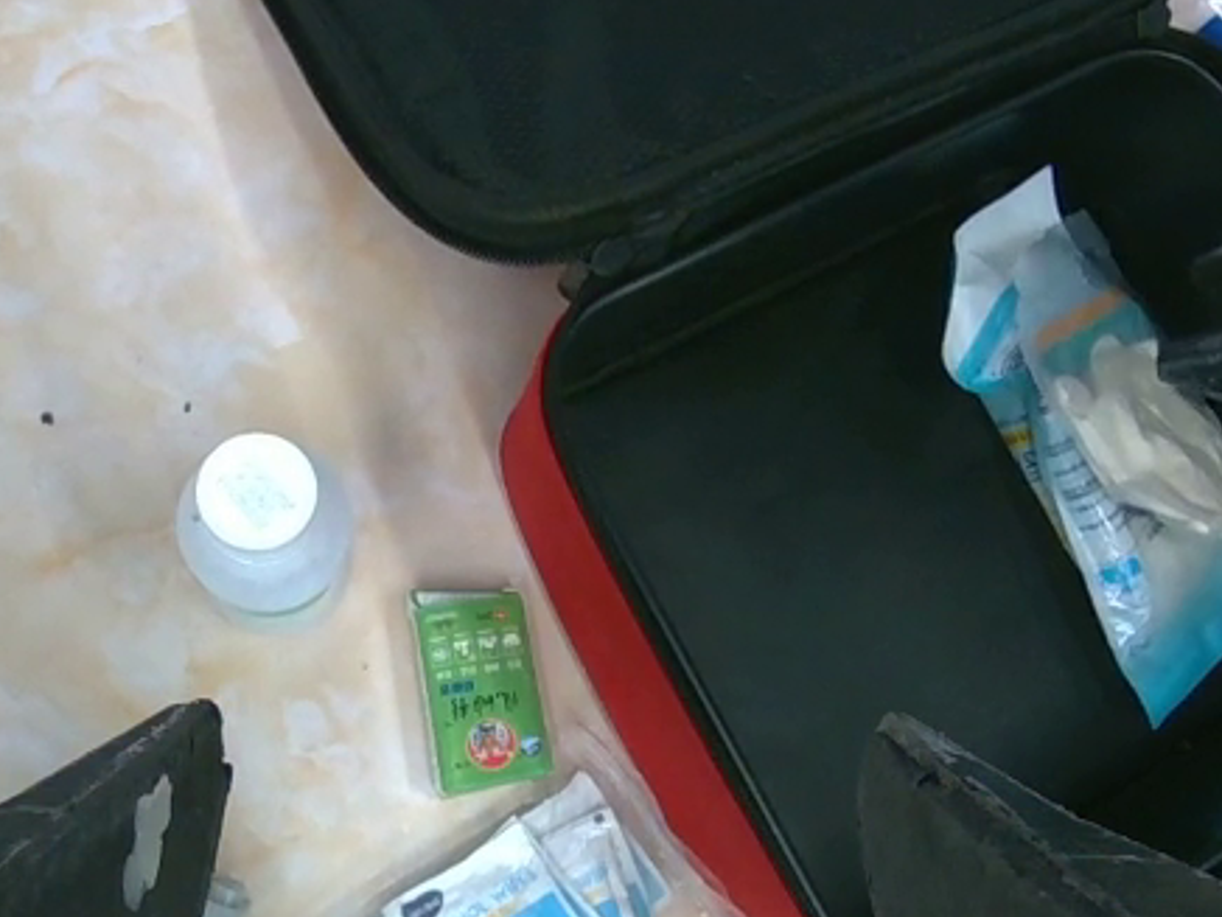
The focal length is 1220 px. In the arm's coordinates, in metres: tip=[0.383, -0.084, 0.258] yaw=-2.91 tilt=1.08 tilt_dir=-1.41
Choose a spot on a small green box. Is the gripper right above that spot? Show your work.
Small green box: pixel (480, 694)
Going straight down, the gripper lands at: (427, 807)
Offset right in the image: about 0.014 m
Offset up in the image: about 0.034 m
Image right, in the arm's axes = (cos(yaw), sin(yaw)) = (cos(-2.91), sin(-2.91)) = (-0.973, -0.230)
Image up, in the arm's axes = (-sin(yaw), cos(yaw)) = (0.230, -0.973)
Move = offset right * image right + offset up * image up = 0.014 * (-0.973, -0.230) + 0.034 * (0.230, -0.973) = (-0.006, -0.036) m
Target = tip + move = (0.383, -0.084) + (-0.006, -0.036) = (0.377, -0.120) m
Distance to move = sqrt((-0.006)^2 + (-0.036)^2) = 0.036 m
Lined up (within 0.02 m)? 0.036 >= 0.02, so no
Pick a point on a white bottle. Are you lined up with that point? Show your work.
White bottle: pixel (267, 520)
Going straight down, the gripper lands at: (427, 807)
Offset right in the image: about -0.045 m
Offset up in the image: about 0.063 m
Image right, in the arm's axes = (cos(yaw), sin(yaw)) = (cos(-2.91), sin(-2.91)) = (-0.973, -0.230)
Image up, in the arm's axes = (-sin(yaw), cos(yaw)) = (0.230, -0.973)
Move = offset right * image right + offset up * image up = -0.045 * (-0.973, -0.230) + 0.063 * (0.230, -0.973) = (0.058, -0.051) m
Target = tip + move = (0.383, -0.084) + (0.058, -0.051) = (0.441, -0.135) m
Distance to move = sqrt(0.058^2 + (-0.051)^2) = 0.077 m
Lined up (within 0.02 m)? 0.077 >= 0.02, so no
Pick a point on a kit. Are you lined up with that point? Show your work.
Kit: pixel (713, 105)
Going straight down, the gripper lands at: (427, 807)
Offset right in the image: about 0.070 m
Offset up in the image: about 0.188 m
Image right, in the arm's axes = (cos(yaw), sin(yaw)) = (cos(-2.91), sin(-2.91)) = (-0.973, -0.230)
Image up, in the arm's axes = (-sin(yaw), cos(yaw)) = (0.230, -0.973)
Move = offset right * image right + offset up * image up = 0.070 * (-0.973, -0.230) + 0.188 * (0.230, -0.973) = (-0.025, -0.199) m
Target = tip + move = (0.383, -0.084) + (-0.025, -0.199) = (0.358, -0.283) m
Distance to move = sqrt((-0.025)^2 + (-0.199)^2) = 0.201 m
Lined up (within 0.02 m)? 0.201 >= 0.02, so no
